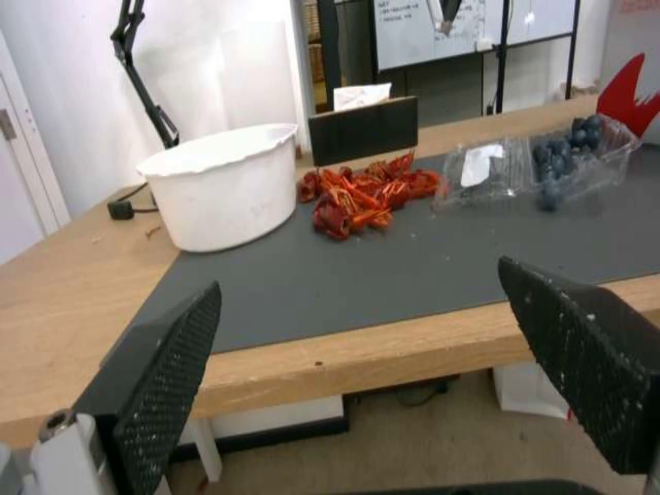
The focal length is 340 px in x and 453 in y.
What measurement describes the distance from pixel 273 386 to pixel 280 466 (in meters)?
1.024

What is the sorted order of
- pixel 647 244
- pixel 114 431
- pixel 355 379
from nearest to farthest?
pixel 114 431
pixel 355 379
pixel 647 244

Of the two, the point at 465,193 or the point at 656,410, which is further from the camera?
the point at 465,193

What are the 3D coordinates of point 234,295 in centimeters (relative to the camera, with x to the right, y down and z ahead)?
(-9.9, 3.6, 34.5)

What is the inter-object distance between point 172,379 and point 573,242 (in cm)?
37.1

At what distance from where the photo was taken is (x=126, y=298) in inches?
14.88

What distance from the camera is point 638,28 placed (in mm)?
472

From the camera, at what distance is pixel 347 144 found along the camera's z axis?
69.0 centimetres

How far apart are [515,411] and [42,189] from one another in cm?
146.2

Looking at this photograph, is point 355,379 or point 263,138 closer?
point 355,379

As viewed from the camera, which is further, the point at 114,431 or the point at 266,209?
the point at 266,209

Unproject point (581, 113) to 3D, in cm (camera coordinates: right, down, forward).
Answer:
(54.3, -22.1, 71.1)

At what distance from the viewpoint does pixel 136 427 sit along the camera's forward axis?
6.9cm

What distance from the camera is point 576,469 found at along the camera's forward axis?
986 millimetres

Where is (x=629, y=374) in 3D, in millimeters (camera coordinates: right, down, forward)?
(63, 19, 69)

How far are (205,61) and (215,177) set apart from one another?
535 mm

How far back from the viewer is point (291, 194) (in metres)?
0.479

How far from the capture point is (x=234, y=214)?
411 millimetres

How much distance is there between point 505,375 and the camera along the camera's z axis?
43.90 inches

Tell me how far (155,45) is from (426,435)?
1190 mm

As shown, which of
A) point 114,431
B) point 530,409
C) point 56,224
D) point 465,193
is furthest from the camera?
point 530,409

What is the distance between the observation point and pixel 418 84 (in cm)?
259.7

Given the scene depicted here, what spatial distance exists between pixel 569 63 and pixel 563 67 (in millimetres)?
64
